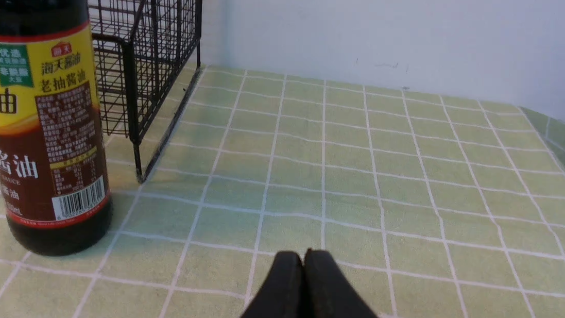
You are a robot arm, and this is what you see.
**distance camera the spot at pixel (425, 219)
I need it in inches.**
Looks like 16.2 inches.

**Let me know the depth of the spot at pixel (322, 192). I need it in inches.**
Roughly 16.7 inches from the viewpoint.

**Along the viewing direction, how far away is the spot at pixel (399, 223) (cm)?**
Roughly 40.2 centimeters from the viewpoint.

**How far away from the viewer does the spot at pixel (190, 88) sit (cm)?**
That's 55.2 centimeters.

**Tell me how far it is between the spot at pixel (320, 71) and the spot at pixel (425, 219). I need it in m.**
Roughly 0.273 meters.

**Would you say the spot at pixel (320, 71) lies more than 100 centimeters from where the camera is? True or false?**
False

